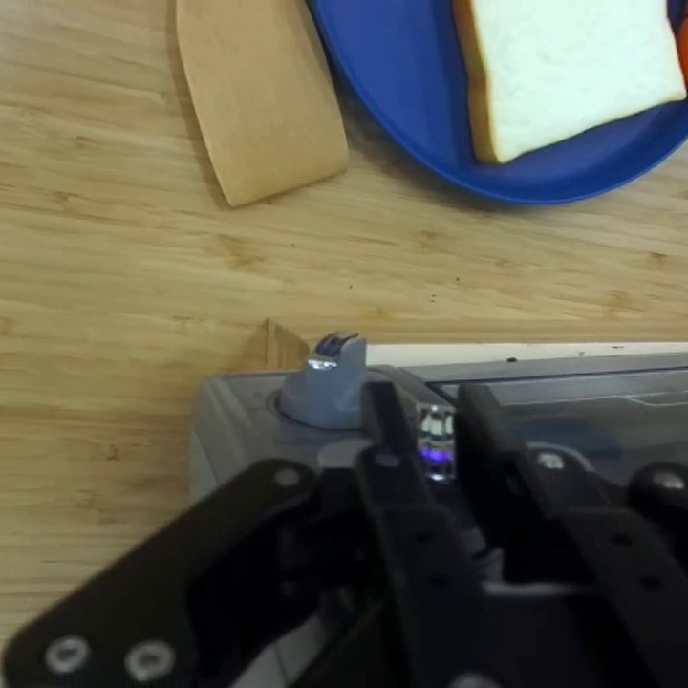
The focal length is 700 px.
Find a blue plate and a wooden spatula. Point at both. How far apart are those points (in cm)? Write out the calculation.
Blue plate: pixel (389, 36), depth: about 31.6 cm
Wooden spatula: pixel (249, 41), depth: about 29.3 cm
Offset across the image: about 6.2 cm
Depth offset = 31.6 - 29.3 = 2.3 cm
Distance = sqrt(offset across the image^2 + depth offset^2) = sqrt(6.2^2 + 2.3^2) = 6.6 cm
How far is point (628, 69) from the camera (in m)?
0.331
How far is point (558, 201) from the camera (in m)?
0.341
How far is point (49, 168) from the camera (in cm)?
28.9
